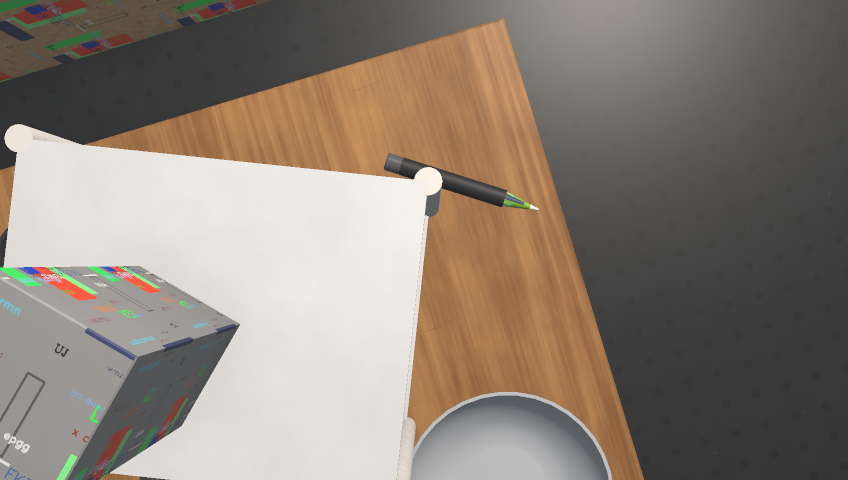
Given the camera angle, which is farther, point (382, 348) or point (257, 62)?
point (257, 62)

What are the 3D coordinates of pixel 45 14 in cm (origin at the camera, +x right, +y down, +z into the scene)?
(-52.5, -31.3, 131.5)

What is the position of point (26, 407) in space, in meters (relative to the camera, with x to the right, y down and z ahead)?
(-0.161, 0.068, 0.384)

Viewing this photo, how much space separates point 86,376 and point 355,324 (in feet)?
0.740

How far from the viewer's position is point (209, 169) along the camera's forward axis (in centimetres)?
59.2

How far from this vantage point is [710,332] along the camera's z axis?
60.01 inches

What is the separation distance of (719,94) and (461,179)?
83.2 cm

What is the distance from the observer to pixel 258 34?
1543mm

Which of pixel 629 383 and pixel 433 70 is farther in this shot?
pixel 629 383

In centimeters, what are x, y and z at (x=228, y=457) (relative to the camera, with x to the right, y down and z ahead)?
(-12.1, 13.5, 58.7)

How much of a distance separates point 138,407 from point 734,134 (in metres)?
1.288

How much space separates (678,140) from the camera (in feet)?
5.027

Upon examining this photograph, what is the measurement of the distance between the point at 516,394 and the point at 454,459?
3.61 inches

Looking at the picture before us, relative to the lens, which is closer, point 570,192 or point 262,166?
point 262,166

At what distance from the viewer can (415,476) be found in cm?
83.1

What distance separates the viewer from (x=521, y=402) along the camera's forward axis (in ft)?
2.727

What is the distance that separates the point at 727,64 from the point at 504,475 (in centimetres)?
93.8

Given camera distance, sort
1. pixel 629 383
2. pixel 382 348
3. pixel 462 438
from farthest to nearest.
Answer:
pixel 629 383 > pixel 462 438 > pixel 382 348

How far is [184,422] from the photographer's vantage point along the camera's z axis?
0.588 metres

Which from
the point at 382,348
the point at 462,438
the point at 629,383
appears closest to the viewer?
the point at 382,348

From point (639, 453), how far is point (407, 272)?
1048 millimetres

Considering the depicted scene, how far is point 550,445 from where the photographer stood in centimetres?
85.3

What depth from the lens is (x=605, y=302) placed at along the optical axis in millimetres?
1527
